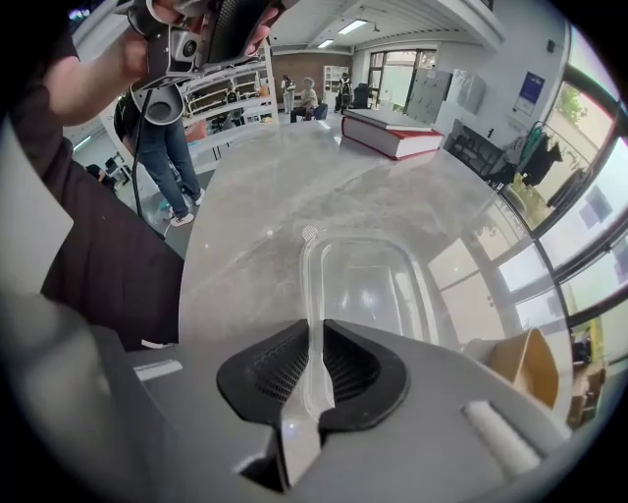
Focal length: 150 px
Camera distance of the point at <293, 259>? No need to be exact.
15 centimeters.
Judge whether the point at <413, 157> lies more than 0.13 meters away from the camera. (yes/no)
Yes.
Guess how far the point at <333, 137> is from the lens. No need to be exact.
32 centimeters.
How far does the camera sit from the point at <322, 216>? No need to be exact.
18 centimeters.
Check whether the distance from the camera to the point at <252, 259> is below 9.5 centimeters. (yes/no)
No.
